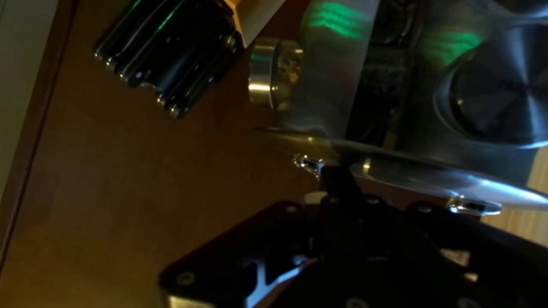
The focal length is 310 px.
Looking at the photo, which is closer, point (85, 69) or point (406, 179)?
point (406, 179)

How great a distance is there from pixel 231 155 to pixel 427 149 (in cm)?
28.6

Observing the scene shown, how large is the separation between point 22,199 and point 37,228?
4.3cm

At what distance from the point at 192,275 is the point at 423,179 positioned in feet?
0.339

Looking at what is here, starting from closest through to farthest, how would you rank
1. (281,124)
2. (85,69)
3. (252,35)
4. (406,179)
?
(406,179), (281,124), (252,35), (85,69)

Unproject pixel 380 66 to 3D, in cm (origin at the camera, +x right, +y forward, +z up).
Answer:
(5.4, 16.4, 4.6)

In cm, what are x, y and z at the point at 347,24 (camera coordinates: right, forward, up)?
(3.5, 15.4, 6.4)

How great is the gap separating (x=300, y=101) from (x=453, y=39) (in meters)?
0.079

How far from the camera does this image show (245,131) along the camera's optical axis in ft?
1.334

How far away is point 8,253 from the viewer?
1.368 feet

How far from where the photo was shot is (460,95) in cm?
14.4

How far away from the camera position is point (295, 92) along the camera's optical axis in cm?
16.4

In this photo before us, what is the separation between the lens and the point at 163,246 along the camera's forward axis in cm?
41.0

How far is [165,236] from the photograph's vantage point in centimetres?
41.0

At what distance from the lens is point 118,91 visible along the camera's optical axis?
0.413 m

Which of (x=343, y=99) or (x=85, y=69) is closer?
(x=343, y=99)

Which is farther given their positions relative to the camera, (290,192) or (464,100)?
(290,192)

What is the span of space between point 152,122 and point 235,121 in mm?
109

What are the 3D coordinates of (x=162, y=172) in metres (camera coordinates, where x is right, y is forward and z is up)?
(-0.149, 0.411, -0.023)

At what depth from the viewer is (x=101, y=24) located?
0.412 meters

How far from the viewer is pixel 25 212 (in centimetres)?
41.6

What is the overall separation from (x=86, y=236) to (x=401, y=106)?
16.63 inches

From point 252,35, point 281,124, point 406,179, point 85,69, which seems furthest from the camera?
point 85,69
